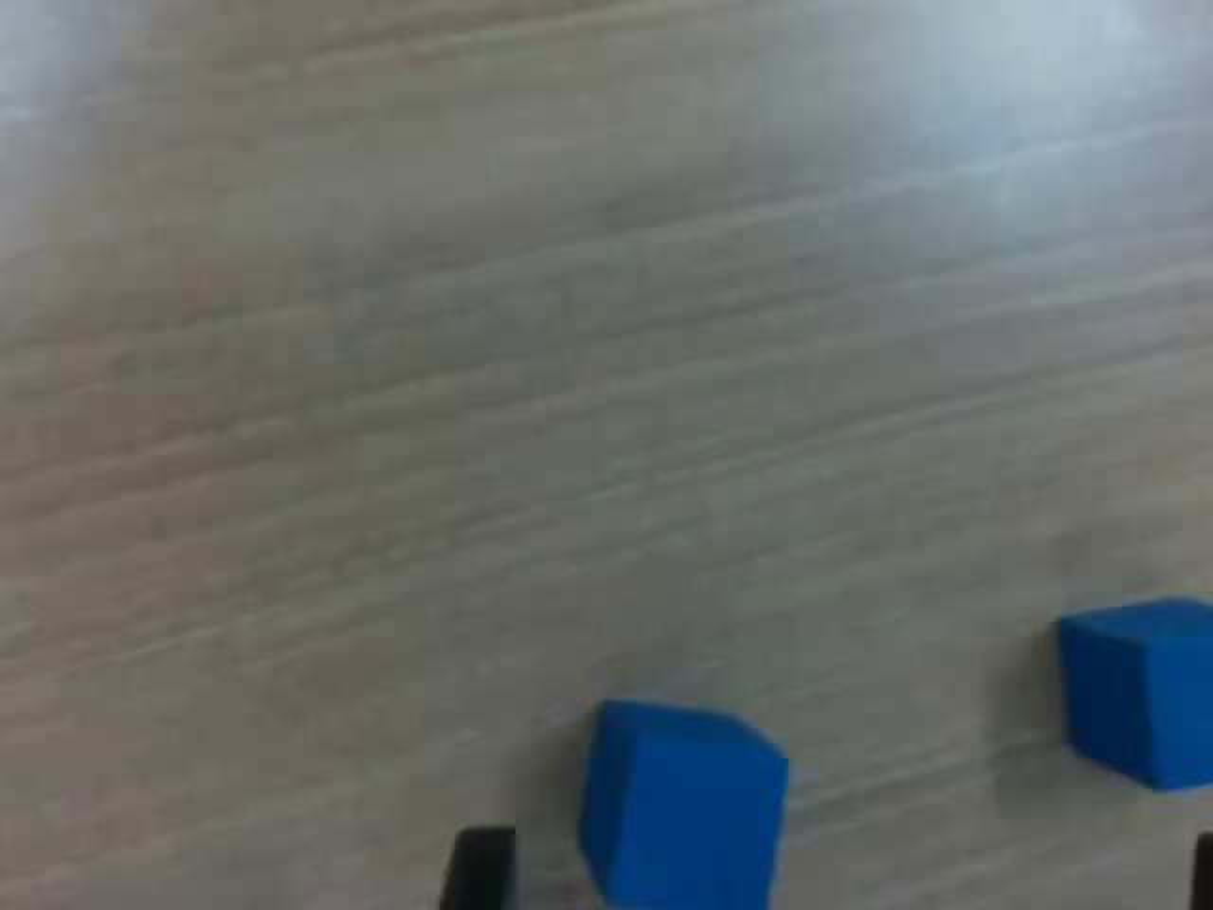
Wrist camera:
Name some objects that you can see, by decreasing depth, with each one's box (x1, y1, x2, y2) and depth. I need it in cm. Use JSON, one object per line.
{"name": "blue cube", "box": [1058, 599, 1213, 791], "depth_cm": 19.3}
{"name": "blue cube", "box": [580, 701, 788, 910], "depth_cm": 17.5}

